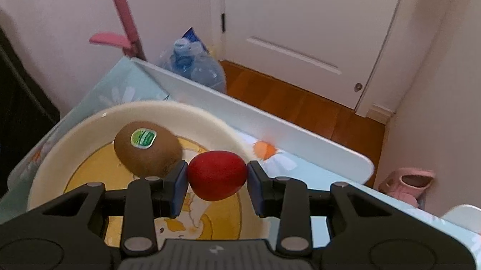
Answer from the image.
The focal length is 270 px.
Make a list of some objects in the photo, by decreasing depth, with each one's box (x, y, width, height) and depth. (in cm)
clear plastic bottle: [159, 38, 67, 55]; 84.9 cm
pink slipper: [378, 168, 57, 39]; 48.6 cm
brown kiwi: [114, 121, 69, 57]; 20.3 cm
round plate: [28, 101, 236, 138]; 20.3 cm

